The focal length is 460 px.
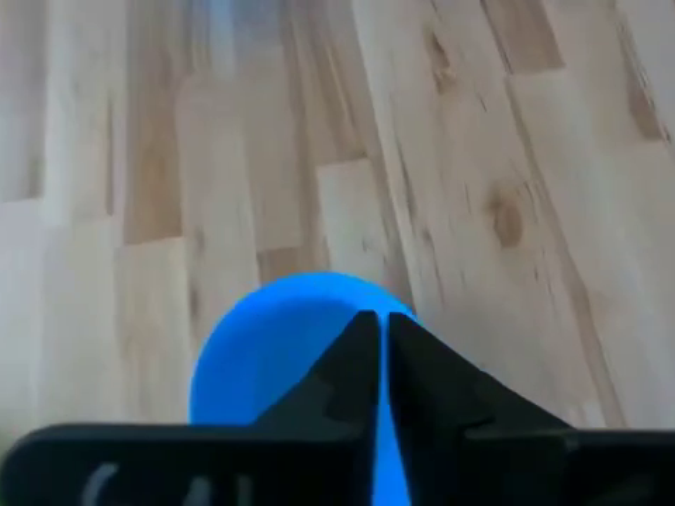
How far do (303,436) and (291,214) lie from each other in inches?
10.03

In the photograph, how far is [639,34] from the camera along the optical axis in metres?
0.30

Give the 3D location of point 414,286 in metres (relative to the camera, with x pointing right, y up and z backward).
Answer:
(0.045, -0.019, -0.267)

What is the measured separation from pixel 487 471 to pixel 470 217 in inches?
9.36

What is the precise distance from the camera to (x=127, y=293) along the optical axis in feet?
0.91

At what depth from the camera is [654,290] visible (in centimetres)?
25.5

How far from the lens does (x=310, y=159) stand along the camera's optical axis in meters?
0.30

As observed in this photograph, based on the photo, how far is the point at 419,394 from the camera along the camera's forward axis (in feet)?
0.25

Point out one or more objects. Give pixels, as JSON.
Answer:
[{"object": "blue mini bowl", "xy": [269, 357]}]

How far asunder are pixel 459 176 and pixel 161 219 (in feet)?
0.62

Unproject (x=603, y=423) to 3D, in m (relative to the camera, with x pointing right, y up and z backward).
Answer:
(0.142, -0.091, -0.237)

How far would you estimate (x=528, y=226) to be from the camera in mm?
272

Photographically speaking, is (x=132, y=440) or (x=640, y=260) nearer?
(x=132, y=440)

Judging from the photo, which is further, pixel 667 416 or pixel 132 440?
pixel 667 416

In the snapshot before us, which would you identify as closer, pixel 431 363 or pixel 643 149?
pixel 431 363

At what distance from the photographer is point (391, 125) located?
0.979ft

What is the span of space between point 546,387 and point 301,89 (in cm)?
24.0

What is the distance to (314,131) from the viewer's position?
30.1 centimetres
